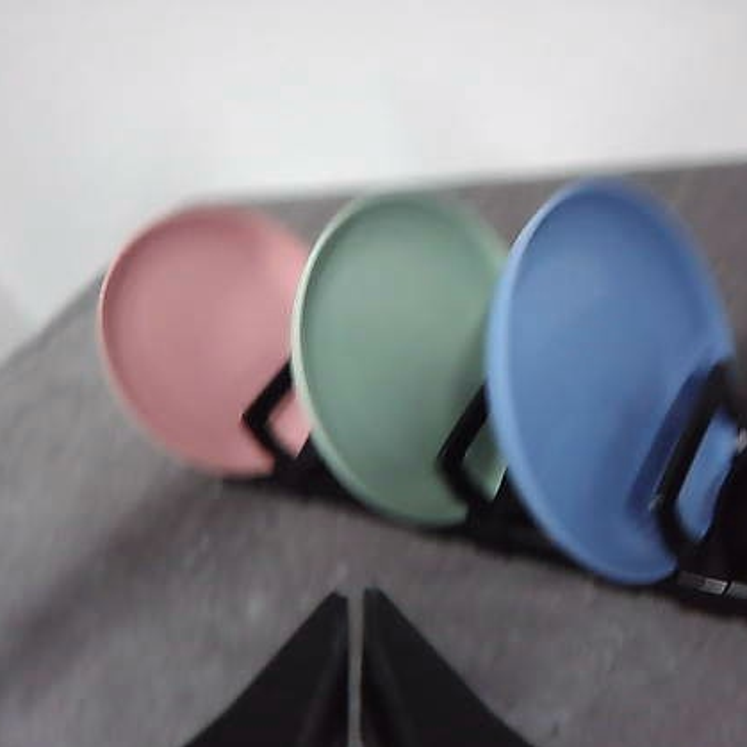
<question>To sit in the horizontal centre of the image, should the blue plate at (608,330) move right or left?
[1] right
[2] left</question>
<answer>[2] left</answer>
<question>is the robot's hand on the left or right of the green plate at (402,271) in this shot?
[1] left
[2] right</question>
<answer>[1] left</answer>
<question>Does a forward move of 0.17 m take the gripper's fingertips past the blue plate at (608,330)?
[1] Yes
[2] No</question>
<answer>[2] No</answer>
